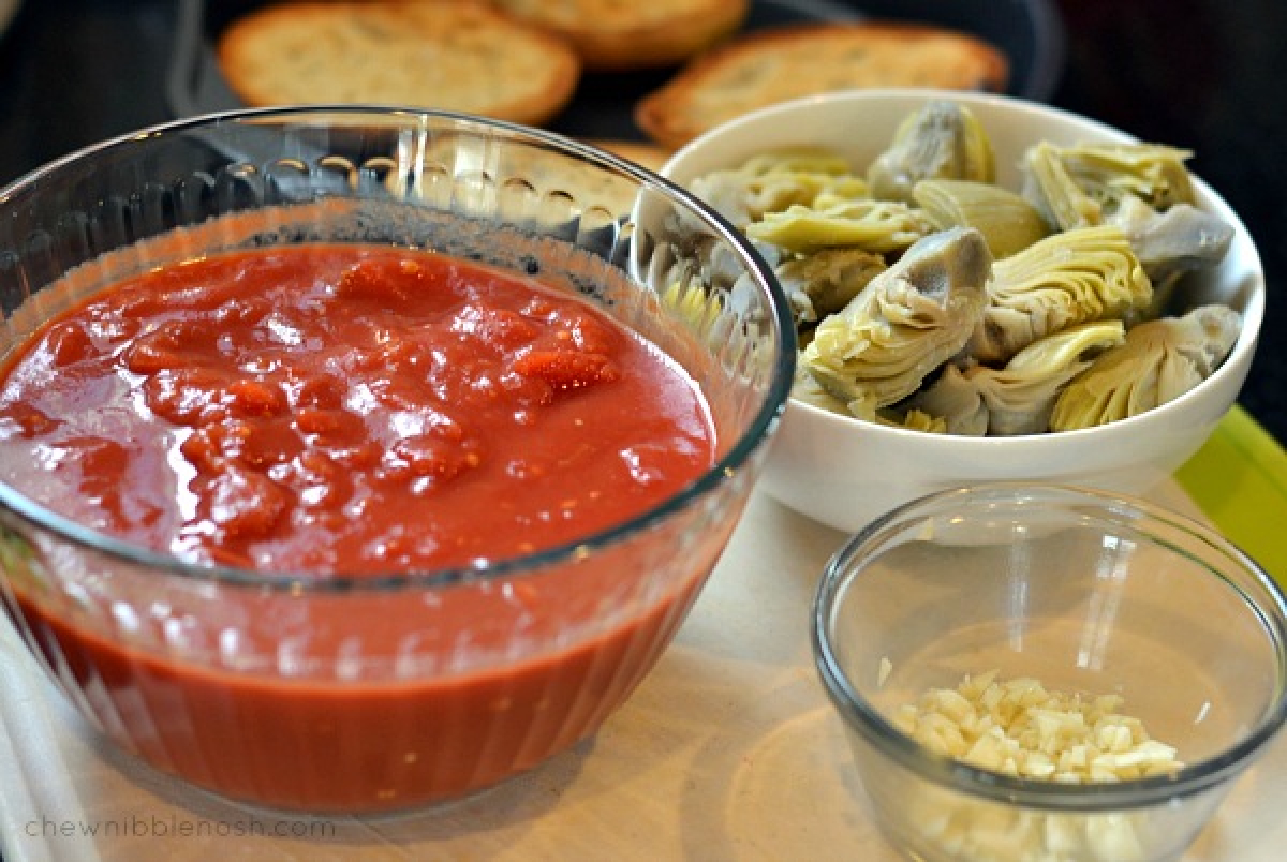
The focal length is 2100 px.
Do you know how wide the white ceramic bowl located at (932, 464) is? 13.4 centimetres
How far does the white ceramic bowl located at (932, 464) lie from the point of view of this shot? 46.5 centimetres
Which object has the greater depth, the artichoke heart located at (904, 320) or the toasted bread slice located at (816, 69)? The toasted bread slice
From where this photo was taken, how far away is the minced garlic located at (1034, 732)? 43.7 centimetres
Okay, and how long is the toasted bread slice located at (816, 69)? 13.0 centimetres
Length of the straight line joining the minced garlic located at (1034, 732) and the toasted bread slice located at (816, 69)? 37.1 centimetres
